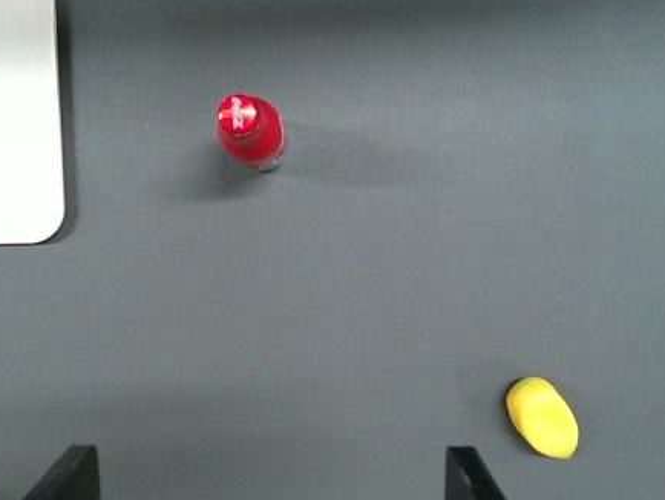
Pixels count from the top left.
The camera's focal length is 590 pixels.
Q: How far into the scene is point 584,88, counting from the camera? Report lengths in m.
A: 0.595 m
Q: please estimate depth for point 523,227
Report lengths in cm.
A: 60.0 cm
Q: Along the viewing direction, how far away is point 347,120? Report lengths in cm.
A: 58.6 cm
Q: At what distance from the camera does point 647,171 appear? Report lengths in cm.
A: 60.3 cm
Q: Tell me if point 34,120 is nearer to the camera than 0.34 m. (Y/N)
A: N
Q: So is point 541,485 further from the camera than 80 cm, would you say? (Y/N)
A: N
